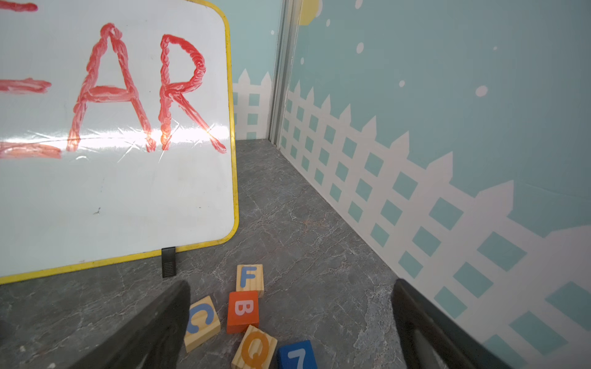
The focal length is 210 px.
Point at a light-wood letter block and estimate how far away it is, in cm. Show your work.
Pixel: (249, 273)
Edges: (236, 280), (263, 280)
Apparent size = 263 - 236 = 27 px
Actual size ≈ 2.8 cm
Distance from the camera = focal length × actual size / apparent size = 210 × 2.8 / 27 = 21.8 cm
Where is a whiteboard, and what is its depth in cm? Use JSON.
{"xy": [114, 199], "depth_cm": 21.0}
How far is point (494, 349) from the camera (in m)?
0.242
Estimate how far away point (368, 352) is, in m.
0.203
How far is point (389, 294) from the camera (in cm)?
26.1
